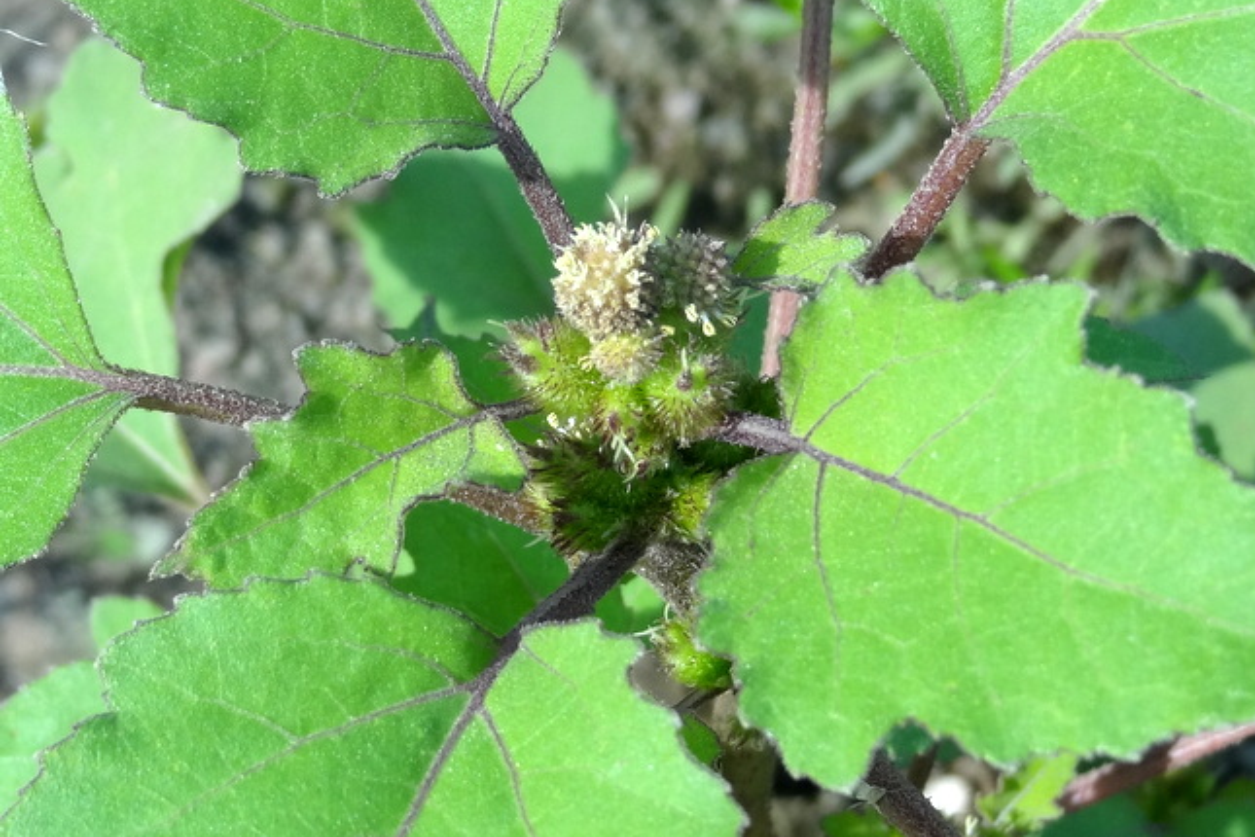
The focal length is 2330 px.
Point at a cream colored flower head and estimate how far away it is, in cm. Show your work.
Location: (606, 279)
Edge pixels: (592, 339), (619, 217)
Span in the image = sqrt((619 - 592)^2 + (339 - 217)^2) = 125 px
Actual span: about 1.0 cm
Distance = focal length * actual span / span in the image = 2330 * 1.0 / 125 = 18.6 cm
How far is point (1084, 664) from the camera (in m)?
0.160
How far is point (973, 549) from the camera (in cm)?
16.7
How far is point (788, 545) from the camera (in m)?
0.173
